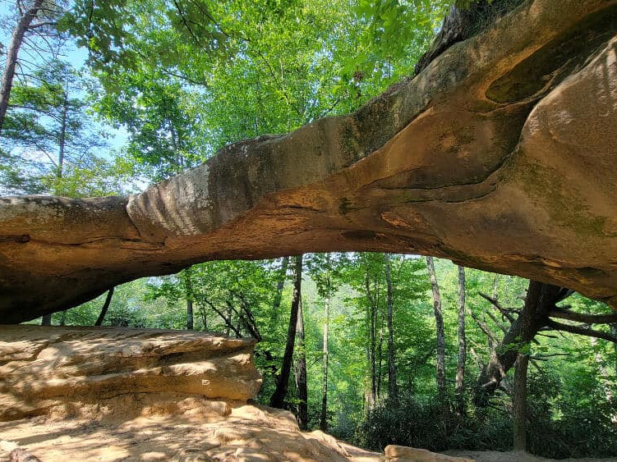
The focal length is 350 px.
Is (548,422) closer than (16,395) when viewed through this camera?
No

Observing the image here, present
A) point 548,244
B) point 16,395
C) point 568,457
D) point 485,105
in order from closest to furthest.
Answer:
1. point 485,105
2. point 548,244
3. point 16,395
4. point 568,457

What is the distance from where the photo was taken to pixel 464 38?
11.8 feet

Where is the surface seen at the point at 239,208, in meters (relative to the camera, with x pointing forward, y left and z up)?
(4.81, 0.93, 0.31)

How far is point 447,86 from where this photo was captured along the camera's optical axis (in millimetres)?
3203

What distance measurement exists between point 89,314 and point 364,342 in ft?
40.3

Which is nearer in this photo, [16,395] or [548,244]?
[548,244]

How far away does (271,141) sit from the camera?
4.49 metres

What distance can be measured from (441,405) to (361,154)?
803 cm

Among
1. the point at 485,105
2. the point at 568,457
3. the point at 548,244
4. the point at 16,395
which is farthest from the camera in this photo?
the point at 568,457

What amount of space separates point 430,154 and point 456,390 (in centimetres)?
841

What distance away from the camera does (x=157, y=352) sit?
5211 millimetres

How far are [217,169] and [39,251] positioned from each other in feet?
11.8

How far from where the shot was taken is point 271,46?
9638mm

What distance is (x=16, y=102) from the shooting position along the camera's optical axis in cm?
1363

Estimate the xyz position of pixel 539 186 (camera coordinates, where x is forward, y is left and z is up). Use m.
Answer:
(3.24, -2.14, 0.41)

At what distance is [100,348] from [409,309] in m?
12.6

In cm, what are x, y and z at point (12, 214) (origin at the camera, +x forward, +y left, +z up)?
(528, 432, 24)

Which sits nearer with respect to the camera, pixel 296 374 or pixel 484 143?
pixel 484 143

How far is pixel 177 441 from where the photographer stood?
12.9 ft

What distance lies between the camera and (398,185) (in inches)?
168

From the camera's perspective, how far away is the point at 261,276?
954 centimetres

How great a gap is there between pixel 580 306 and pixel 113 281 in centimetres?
1789
